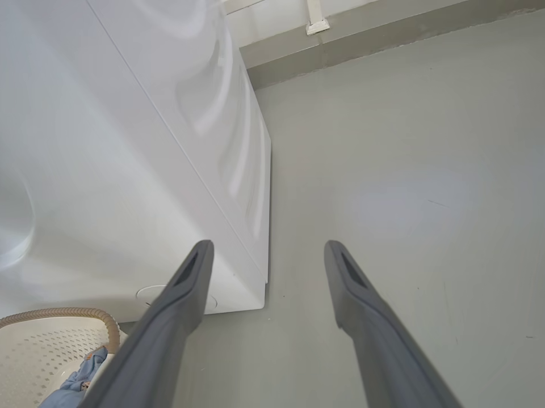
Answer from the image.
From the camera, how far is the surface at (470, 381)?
11.2 inches
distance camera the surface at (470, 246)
14.3 inches
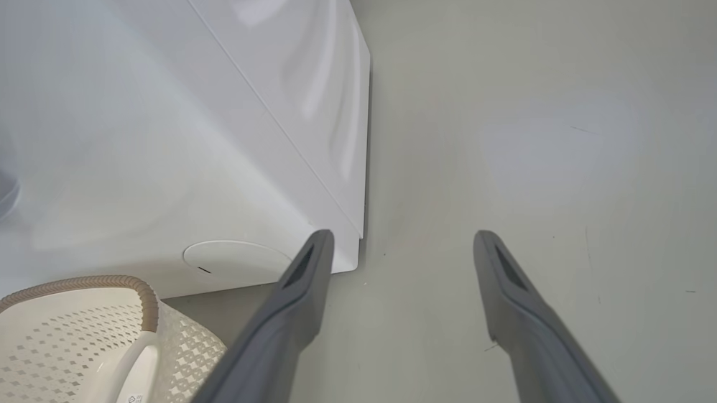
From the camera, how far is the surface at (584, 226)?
12.6 inches
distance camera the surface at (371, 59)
23.0 inches
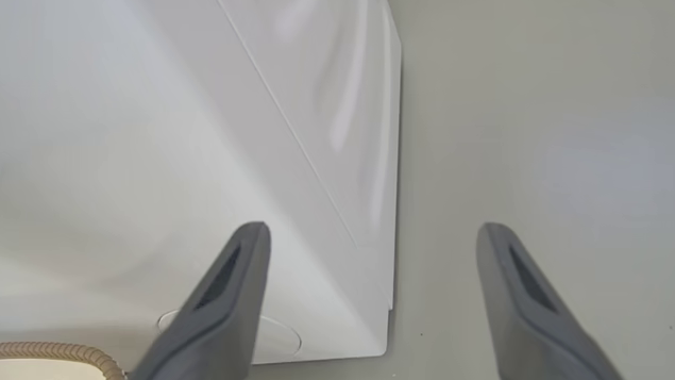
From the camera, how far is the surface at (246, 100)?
9.3 inches
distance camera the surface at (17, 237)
11.6 inches
